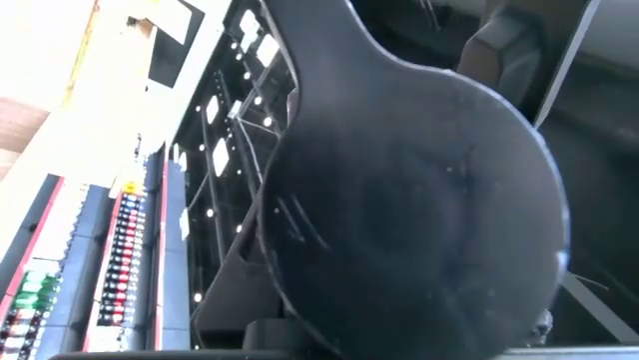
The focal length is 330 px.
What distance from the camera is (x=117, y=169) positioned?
0.966m

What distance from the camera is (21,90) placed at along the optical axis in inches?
30.39

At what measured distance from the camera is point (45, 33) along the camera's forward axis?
737mm

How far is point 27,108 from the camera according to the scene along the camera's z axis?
78.4 cm

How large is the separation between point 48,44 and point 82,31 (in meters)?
0.079

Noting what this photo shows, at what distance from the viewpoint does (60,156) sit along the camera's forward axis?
0.888m

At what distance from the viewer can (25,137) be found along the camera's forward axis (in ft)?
2.658

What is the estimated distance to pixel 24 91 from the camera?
2.545 ft

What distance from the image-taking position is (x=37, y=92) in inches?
30.99

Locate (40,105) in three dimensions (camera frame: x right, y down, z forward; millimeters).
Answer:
(-694, -182, 802)

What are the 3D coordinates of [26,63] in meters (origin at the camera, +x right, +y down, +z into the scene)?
(-0.680, -0.267, 0.749)

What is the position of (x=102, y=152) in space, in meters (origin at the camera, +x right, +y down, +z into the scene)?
(-0.625, -0.076, 0.931)

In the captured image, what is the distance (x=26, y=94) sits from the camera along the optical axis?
77.9 cm
